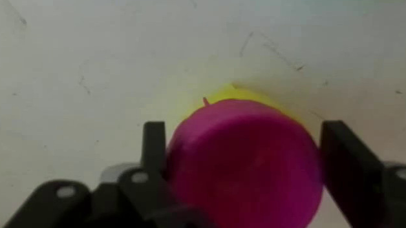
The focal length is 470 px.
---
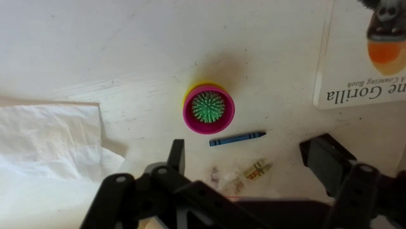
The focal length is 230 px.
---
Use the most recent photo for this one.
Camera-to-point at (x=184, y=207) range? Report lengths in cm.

9.1

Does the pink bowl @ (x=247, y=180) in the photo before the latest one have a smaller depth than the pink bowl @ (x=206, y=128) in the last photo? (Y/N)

Y

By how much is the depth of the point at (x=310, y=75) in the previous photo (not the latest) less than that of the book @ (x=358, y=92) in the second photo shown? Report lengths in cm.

8.6

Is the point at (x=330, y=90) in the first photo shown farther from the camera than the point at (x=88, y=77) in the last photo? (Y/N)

N

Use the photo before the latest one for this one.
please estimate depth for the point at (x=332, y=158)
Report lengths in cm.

16.0

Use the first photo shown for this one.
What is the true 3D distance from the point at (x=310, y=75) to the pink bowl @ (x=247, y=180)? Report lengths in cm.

7.3

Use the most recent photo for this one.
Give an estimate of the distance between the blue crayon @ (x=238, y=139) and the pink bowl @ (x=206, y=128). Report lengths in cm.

8.3

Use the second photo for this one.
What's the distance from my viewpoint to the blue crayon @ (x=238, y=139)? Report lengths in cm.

34.3

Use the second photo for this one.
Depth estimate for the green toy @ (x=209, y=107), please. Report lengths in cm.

26.8

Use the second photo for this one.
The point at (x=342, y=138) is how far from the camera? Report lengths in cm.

36.9

